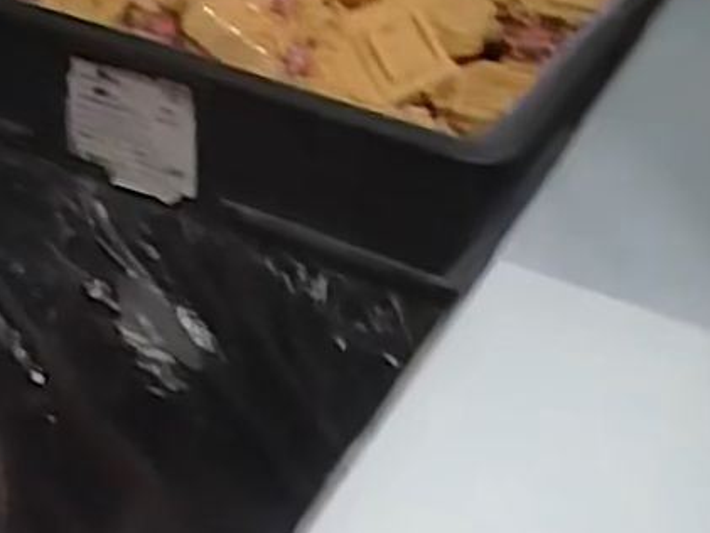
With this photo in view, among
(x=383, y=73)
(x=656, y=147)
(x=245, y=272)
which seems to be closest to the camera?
(x=245, y=272)

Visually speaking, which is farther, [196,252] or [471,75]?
[471,75]

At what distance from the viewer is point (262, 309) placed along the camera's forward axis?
1.784 ft

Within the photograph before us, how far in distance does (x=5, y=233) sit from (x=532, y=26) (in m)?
0.352

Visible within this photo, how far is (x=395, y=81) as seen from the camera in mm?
618

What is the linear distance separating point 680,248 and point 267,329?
305 mm

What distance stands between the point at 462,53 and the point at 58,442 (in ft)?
1.156

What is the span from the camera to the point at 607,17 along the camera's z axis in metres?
0.589

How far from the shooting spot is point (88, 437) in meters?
0.656

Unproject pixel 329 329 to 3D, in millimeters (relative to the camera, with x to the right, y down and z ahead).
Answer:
(-13, 31, 528)

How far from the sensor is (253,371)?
1.915 ft

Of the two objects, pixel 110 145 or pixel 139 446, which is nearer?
pixel 110 145

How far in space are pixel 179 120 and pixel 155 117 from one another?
1.4 centimetres

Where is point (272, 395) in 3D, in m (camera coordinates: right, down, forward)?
(-0.045, 0.069, 0.578)

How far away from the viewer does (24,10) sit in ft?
1.741

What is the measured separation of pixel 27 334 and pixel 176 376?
0.102m

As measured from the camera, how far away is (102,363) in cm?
62.5

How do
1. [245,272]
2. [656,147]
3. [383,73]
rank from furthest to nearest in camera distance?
[656,147]
[383,73]
[245,272]

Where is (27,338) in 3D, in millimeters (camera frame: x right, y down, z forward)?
(-197, 43, 644)

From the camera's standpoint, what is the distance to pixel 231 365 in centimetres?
59.1

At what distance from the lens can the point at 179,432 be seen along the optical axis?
0.618m

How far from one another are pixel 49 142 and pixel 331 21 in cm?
18.9
